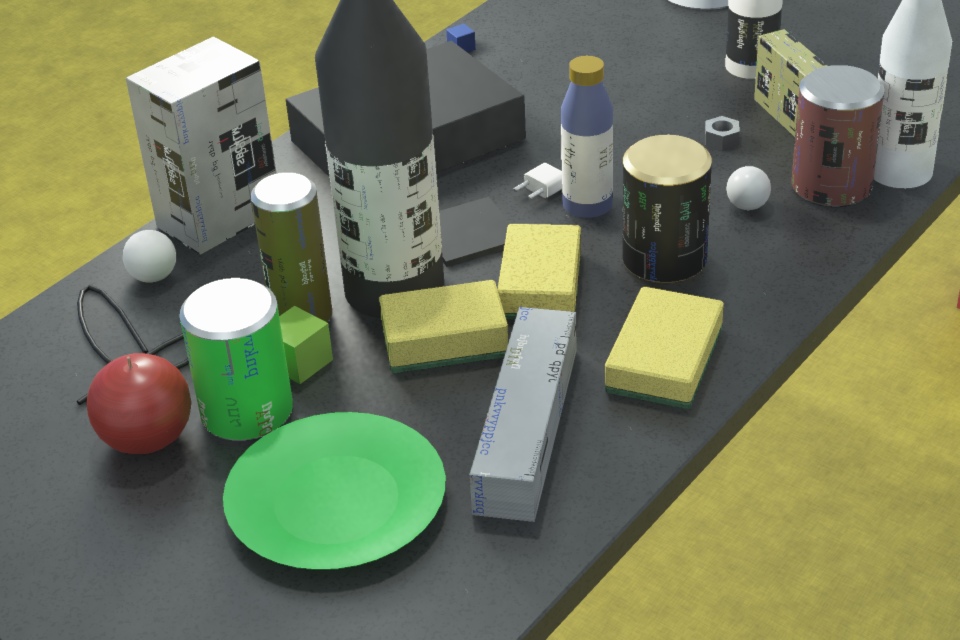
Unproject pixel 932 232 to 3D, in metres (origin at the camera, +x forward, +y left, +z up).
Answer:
(2.986, -0.825, 0.159)

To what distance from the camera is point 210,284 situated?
1.265 m

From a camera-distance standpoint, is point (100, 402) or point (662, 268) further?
point (662, 268)

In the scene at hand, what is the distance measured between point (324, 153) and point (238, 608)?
1.794ft

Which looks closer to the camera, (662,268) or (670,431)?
(670,431)

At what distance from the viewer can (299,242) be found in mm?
1326

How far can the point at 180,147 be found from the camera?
4.637 ft

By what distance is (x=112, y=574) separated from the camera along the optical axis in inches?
46.54

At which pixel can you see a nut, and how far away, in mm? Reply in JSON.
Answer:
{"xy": [722, 133], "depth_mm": 1570}

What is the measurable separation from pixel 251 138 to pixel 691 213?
1.314 ft

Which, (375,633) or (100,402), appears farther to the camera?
(100,402)

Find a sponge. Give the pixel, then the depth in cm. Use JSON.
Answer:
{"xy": [443, 326], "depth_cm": 133.1}

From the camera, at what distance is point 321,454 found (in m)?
1.262

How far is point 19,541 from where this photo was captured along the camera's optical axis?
3.978ft

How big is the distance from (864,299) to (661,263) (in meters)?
1.531

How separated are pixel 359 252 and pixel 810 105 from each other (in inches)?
16.56

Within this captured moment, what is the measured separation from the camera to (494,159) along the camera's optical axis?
158.5 centimetres

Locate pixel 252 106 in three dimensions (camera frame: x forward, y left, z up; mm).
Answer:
(1453, 202, 189)

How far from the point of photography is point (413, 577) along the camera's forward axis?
3.824 feet
